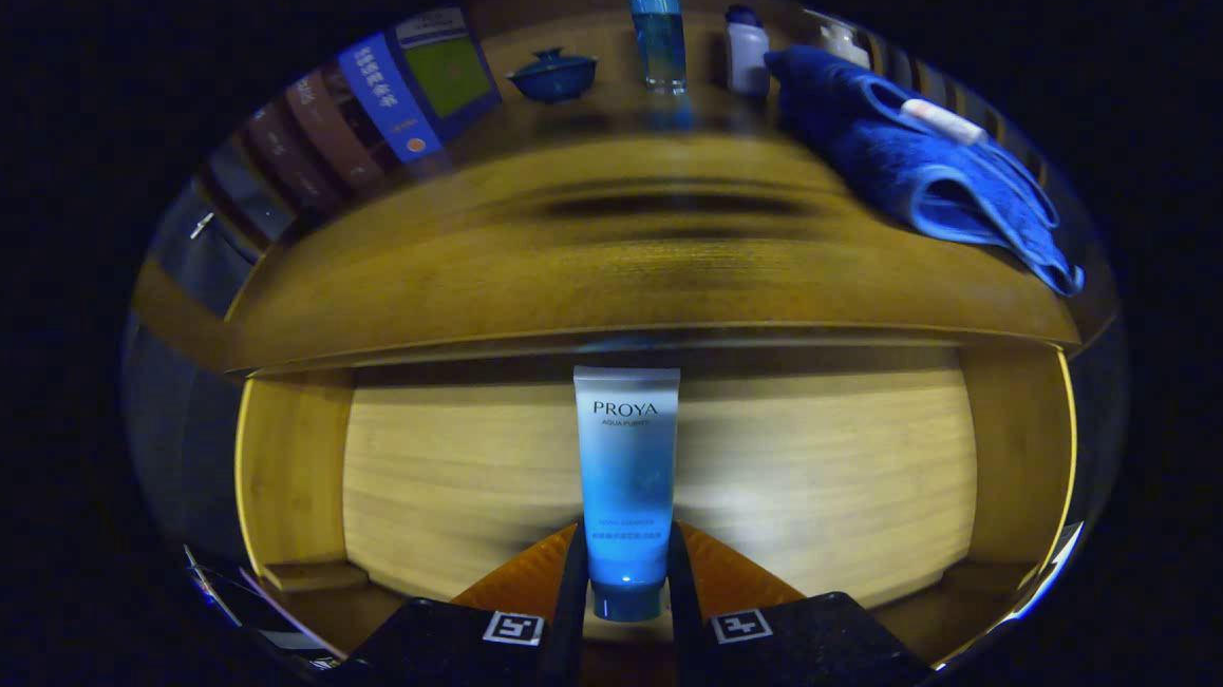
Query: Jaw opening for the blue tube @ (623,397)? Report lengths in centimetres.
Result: 3.0 cm
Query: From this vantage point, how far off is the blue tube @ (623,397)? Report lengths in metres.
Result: 0.106 m
